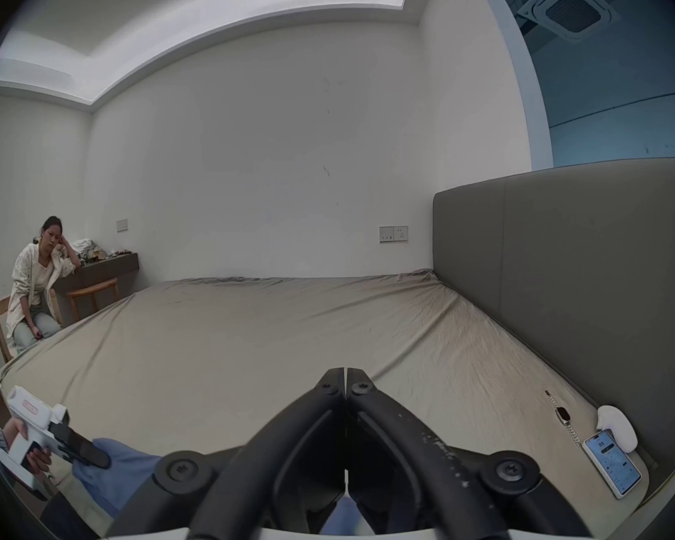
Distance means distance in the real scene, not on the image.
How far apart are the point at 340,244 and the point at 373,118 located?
2.700 feet

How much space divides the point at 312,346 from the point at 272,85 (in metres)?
1.59

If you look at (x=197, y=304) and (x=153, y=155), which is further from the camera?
(x=153, y=155)

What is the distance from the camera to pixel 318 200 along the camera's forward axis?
1.40 meters

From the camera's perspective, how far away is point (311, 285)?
1329 mm

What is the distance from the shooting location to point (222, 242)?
1.48 meters

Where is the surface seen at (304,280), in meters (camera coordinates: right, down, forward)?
(-0.200, 0.064, 1.440)

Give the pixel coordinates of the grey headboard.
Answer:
[599,272]

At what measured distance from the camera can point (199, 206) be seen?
56.36 inches

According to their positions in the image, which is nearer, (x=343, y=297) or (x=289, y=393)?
(x=289, y=393)

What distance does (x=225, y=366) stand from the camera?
0.59m

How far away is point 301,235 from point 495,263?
3.563ft

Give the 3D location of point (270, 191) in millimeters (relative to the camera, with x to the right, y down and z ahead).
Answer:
(-419, -485, 1396)

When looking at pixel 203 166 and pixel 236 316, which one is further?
pixel 203 166

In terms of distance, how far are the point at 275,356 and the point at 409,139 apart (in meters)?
1.39

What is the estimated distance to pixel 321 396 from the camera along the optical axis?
8.1cm

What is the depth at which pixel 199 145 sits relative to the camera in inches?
52.59

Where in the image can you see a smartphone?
[610, 464]

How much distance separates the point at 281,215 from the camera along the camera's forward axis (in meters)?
1.43

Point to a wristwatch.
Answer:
(564, 415)
